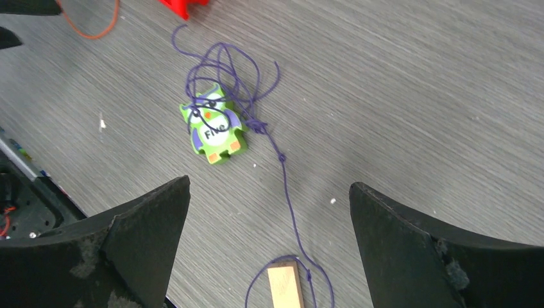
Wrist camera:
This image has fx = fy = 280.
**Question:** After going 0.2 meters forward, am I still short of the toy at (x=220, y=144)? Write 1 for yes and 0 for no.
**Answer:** 0

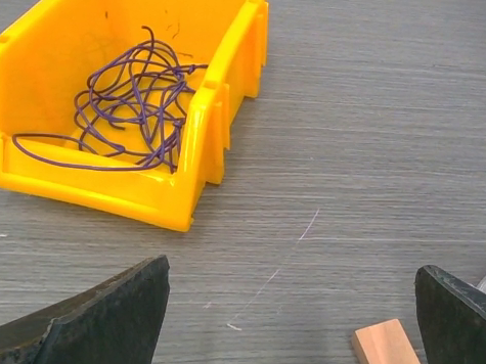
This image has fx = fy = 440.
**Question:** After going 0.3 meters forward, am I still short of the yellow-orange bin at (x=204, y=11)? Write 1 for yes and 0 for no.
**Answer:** 0

